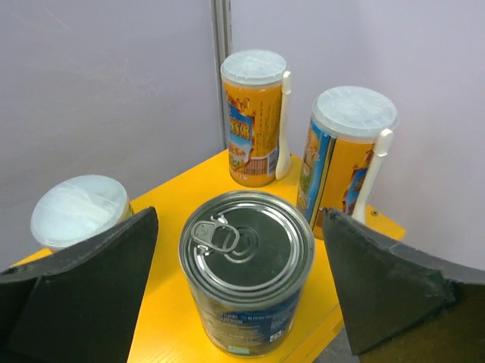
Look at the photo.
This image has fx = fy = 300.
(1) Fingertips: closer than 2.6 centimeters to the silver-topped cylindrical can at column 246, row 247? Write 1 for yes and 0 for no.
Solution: 0
